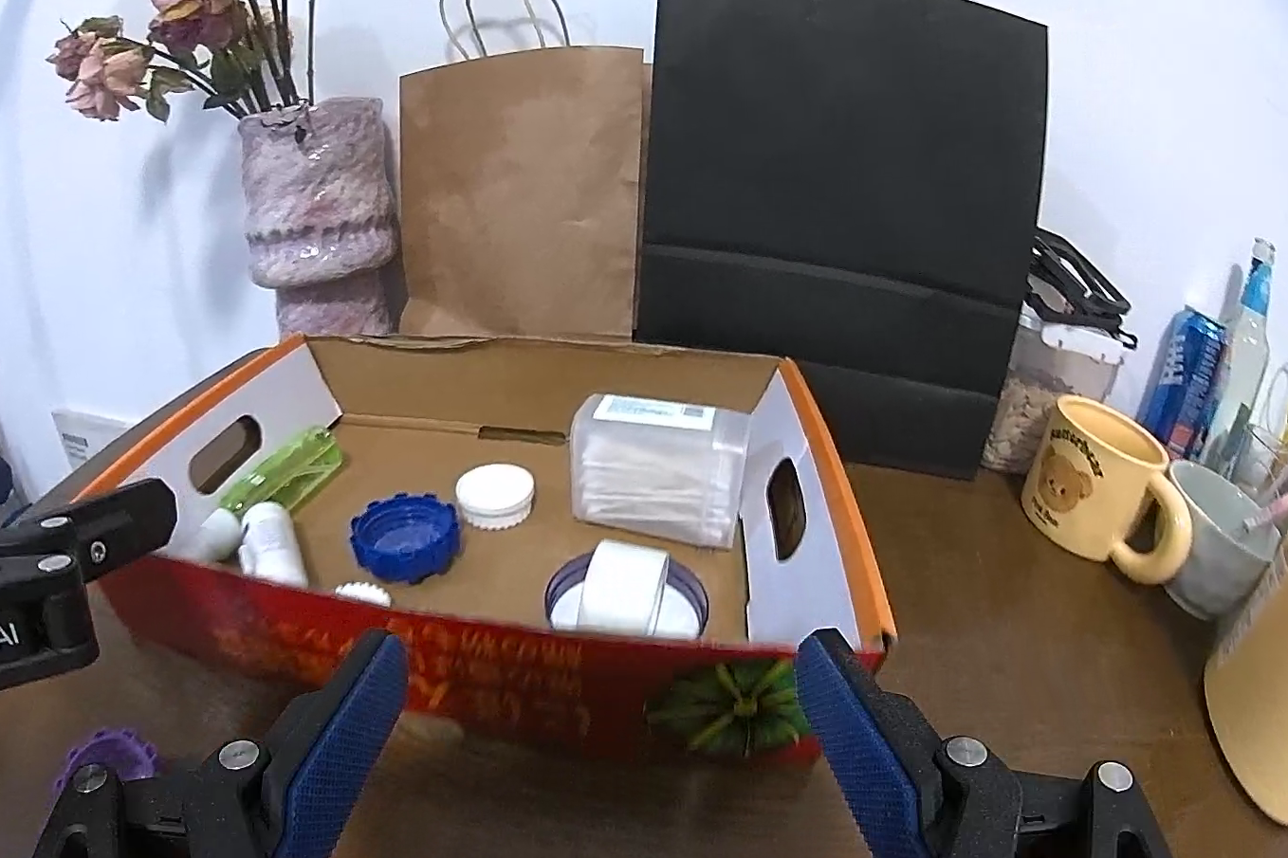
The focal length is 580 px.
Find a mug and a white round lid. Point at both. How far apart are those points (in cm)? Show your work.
Mug: pixel (1098, 466), depth ≈ 25.5 cm
White round lid: pixel (493, 496), depth ≈ 29.3 cm
Gap across the image ≈ 35.2 cm
Depth gap = 29.3 - 25.5 = 3.8 cm
Total distance = sqrt(gap across the image^2 + depth gap^2) = sqrt(35.2^2 + 3.8^2) = 35.4 cm
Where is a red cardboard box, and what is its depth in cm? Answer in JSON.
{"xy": [414, 415], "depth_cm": 38.3}
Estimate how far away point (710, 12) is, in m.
0.258
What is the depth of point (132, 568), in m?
0.173
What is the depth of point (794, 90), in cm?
27.1
